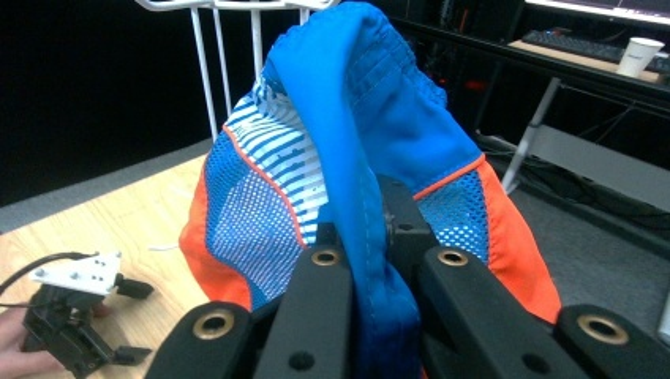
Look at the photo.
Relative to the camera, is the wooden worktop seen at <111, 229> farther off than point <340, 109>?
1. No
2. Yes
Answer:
2
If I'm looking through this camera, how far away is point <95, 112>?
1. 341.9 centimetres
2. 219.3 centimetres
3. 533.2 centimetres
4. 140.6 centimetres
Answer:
4
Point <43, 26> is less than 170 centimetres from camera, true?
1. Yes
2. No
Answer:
1
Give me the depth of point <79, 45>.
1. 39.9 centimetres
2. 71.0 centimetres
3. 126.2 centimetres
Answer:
3
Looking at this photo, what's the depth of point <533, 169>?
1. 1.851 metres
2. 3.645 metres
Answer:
1
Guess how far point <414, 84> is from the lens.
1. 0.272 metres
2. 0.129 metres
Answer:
2
